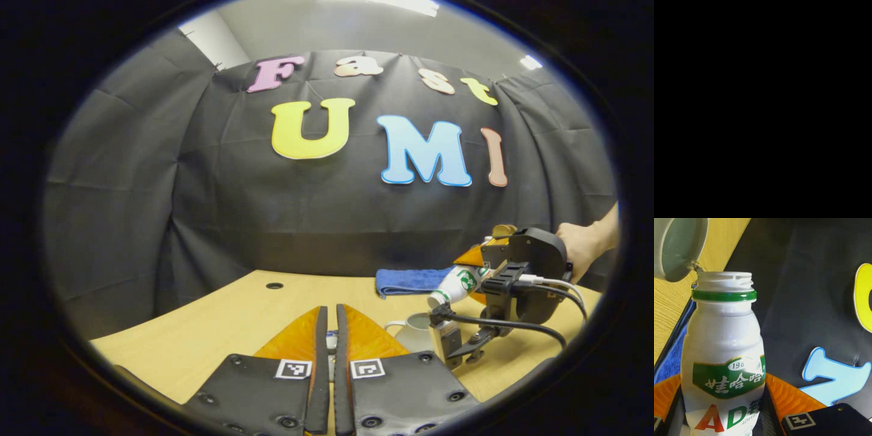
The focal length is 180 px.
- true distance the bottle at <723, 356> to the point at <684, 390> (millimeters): 46
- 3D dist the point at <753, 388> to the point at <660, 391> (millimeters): 63
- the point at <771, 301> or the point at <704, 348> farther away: point at <771, 301>
